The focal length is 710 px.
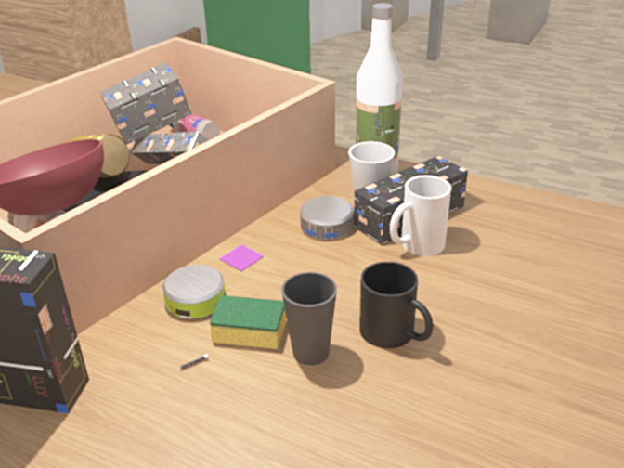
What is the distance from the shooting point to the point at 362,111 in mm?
1188

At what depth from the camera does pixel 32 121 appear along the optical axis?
1.211m

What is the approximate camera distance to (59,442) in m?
0.793

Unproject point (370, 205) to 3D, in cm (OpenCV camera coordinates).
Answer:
(8.8, -4.3, 108.3)

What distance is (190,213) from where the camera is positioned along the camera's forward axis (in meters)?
1.033

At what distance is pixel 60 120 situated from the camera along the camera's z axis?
125.5 centimetres

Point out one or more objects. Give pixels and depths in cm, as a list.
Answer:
- can (193, 291): 95.7 cm
- cup (368, 169): 115.3 cm
- mug (388, 311): 87.4 cm
- box (165, 146): 117.6 cm

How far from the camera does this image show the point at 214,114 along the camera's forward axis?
4.680 feet

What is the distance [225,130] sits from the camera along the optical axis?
1429mm

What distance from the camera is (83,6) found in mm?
2287

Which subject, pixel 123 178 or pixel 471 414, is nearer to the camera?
pixel 471 414

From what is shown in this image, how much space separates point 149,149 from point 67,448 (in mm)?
570

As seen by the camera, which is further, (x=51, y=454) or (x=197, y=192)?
(x=197, y=192)

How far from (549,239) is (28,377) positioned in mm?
769

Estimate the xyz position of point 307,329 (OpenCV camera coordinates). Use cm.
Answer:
(-0.5, 11.3, 84.4)

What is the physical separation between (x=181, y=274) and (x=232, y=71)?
0.502m

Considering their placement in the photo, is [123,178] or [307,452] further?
[123,178]

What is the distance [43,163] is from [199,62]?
1.369ft
